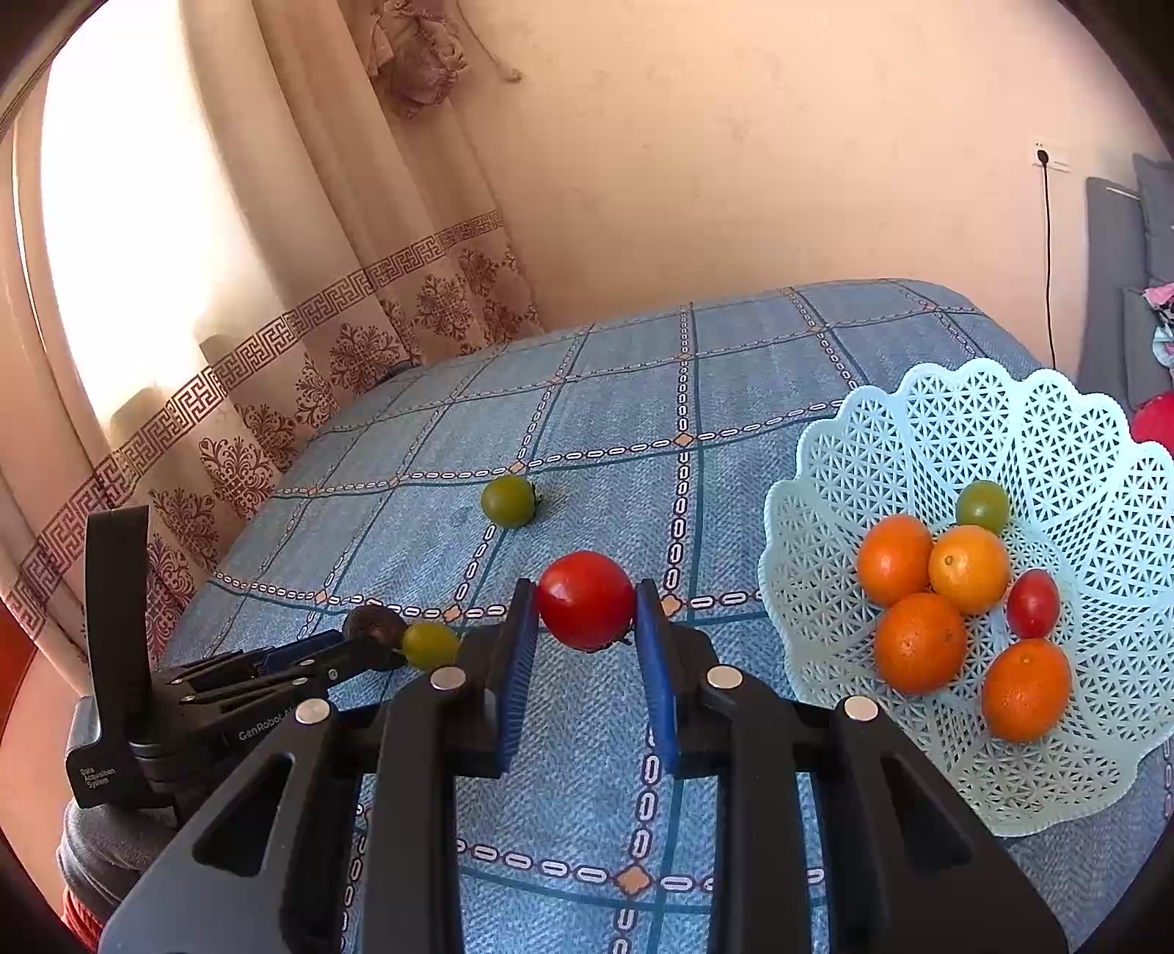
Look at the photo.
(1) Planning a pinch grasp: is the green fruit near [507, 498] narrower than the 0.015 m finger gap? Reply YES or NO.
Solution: NO.
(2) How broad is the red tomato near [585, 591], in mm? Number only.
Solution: 26
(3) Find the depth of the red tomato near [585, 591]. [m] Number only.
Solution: 0.117
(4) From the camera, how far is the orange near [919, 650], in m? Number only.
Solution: 0.115
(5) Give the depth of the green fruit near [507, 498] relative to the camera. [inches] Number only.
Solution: 11.0
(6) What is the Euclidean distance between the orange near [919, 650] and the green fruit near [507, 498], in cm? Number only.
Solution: 23.6
